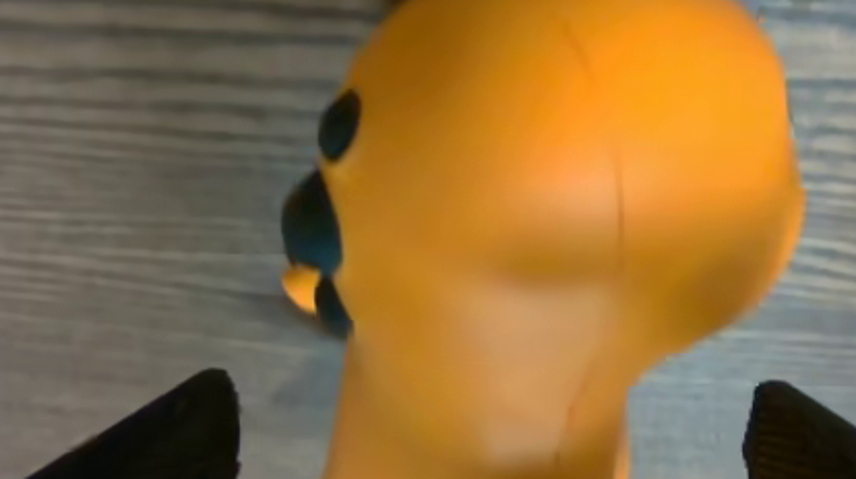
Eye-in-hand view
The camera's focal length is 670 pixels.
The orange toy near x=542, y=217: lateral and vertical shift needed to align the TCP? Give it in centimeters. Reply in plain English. Lining up the fingers on the orange toy near x=542, y=217 means moving them 0.6 centimeters right and 3.6 centimeters up.
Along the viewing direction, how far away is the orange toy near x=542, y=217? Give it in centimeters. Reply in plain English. The distance from the camera to the orange toy near x=542, y=217 is 7.0 centimeters.
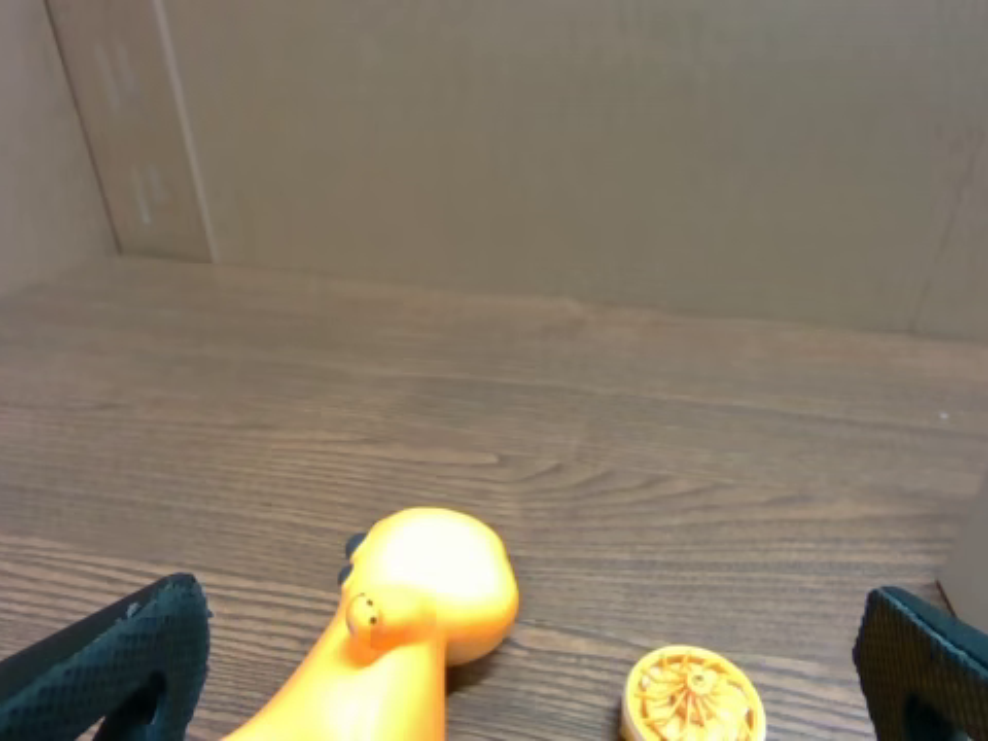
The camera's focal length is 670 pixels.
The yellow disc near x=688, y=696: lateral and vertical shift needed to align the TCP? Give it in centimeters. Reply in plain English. Lining up the fingers on the yellow disc near x=688, y=696 means moving them 5.6 centimeters right and 14.4 centimeters down.
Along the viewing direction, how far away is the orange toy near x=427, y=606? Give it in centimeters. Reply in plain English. The distance from the camera to the orange toy near x=427, y=606 is 23.1 centimeters.
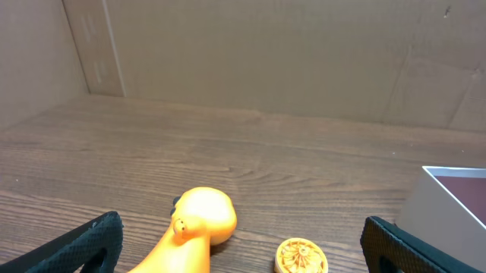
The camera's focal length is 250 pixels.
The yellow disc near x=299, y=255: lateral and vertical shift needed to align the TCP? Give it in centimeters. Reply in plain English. Lining up the fingers on the yellow disc near x=299, y=255 means moving them 5.6 centimeters right and 14.4 centimeters down.
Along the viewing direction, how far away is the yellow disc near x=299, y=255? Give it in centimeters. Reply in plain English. The distance from the camera to the yellow disc near x=299, y=255 is 24.8 centimeters.
